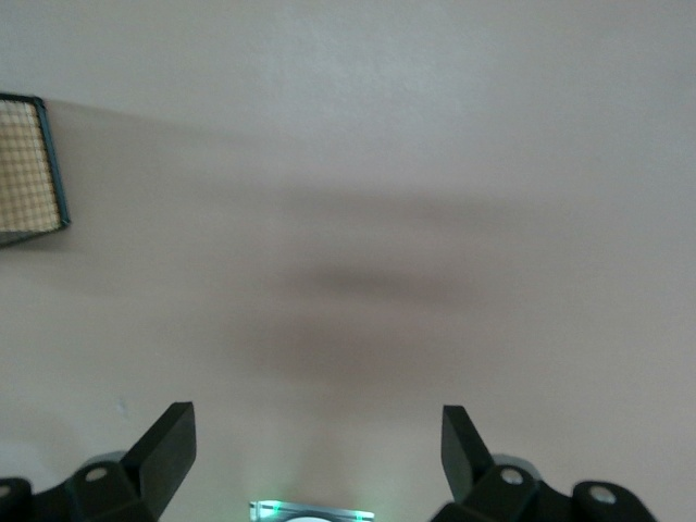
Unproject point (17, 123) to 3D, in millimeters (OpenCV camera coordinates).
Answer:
(-378, -158, 473)

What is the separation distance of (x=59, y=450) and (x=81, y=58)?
1.914ft

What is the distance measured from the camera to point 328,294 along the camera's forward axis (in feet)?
1.794

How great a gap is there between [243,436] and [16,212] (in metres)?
0.420

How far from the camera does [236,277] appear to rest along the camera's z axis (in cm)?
54.8

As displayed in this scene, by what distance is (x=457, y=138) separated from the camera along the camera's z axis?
1.572ft

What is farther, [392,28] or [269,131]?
[269,131]

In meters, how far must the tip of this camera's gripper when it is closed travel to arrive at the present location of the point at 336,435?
0.493

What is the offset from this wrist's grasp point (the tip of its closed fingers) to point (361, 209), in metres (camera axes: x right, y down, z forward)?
(0.024, -0.124, 0.346)

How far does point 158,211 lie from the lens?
0.528 meters

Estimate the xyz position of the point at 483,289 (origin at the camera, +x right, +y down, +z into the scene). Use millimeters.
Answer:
(168, 34, 533)

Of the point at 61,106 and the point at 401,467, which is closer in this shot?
the point at 61,106

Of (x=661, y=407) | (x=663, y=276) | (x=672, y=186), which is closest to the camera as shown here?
(x=672, y=186)

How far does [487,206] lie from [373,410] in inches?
12.71

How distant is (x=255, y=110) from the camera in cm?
48.3

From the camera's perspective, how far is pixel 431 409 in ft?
1.945

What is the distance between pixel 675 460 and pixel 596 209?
0.399 metres

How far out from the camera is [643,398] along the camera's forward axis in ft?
1.863

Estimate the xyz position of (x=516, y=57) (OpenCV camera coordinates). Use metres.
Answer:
(0.178, -0.222, 0.450)

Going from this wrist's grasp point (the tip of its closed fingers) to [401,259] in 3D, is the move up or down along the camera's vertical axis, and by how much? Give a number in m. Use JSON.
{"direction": "up", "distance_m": 0.064}

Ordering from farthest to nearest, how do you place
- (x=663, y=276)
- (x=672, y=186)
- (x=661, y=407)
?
1. (x=661, y=407)
2. (x=663, y=276)
3. (x=672, y=186)

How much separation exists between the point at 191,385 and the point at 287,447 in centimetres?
16.9

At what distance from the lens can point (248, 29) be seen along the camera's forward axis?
18.04 inches

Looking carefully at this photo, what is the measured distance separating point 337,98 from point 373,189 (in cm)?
11.1

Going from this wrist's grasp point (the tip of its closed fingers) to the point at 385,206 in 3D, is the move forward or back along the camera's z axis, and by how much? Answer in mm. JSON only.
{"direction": "forward", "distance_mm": 344}

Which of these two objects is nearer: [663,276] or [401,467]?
[663,276]

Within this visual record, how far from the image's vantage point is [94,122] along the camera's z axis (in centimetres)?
49.9
